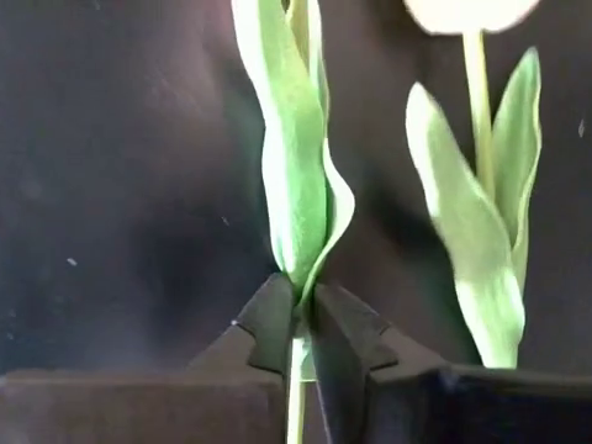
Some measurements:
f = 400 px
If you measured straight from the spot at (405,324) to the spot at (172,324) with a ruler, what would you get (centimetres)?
7.1
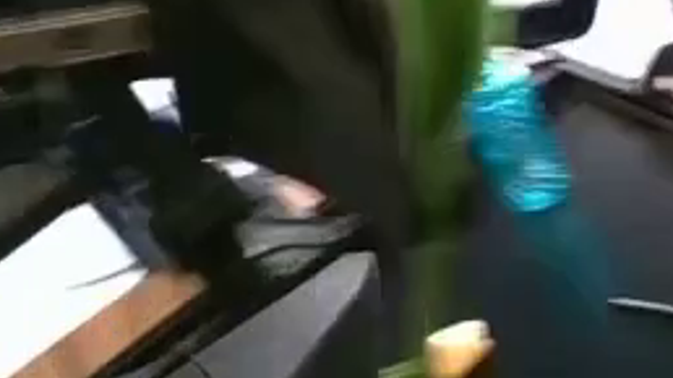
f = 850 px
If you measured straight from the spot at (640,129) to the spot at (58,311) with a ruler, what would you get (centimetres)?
63.1
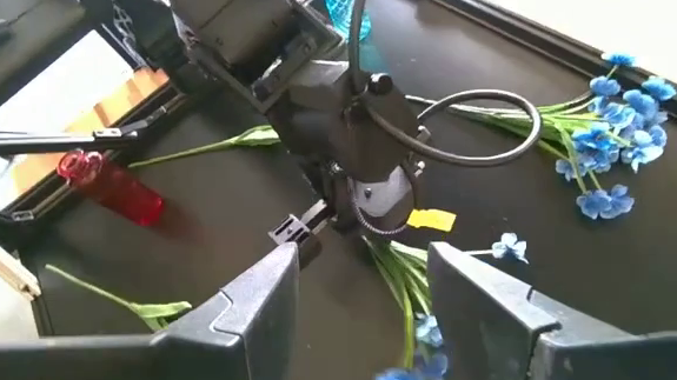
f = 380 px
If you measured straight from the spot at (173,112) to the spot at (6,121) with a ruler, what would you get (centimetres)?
44.3
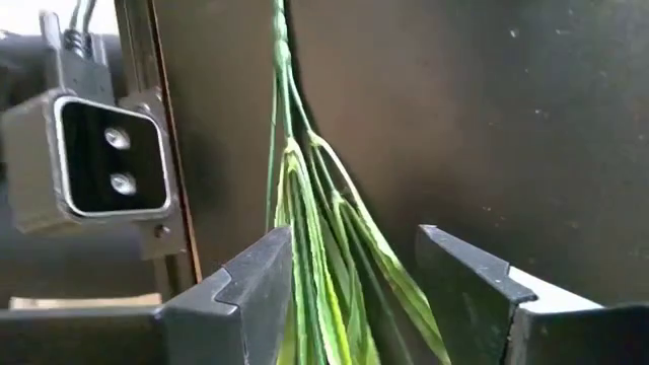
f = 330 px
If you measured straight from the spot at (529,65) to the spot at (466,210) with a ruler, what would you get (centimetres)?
5.9
